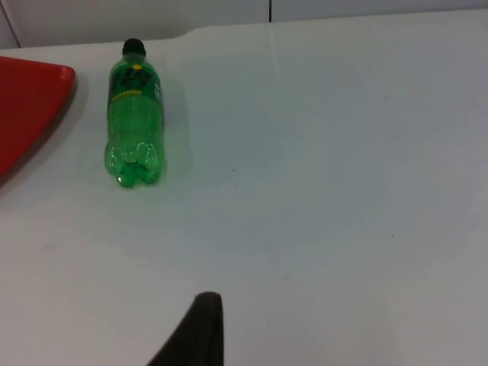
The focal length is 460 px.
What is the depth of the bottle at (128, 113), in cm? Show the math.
True size ≈ 6.1 cm
Edge pixels: (107, 114), (162, 112)
Size in the image = √((162 − 107)² + (114 − 112)²) = 55 px
Depth = focal length × true size ÷ size in the image = 460 × 6.1 ÷ 55 = 51.0 cm
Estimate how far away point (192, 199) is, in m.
0.502
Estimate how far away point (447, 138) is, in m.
0.547
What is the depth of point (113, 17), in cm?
71.1
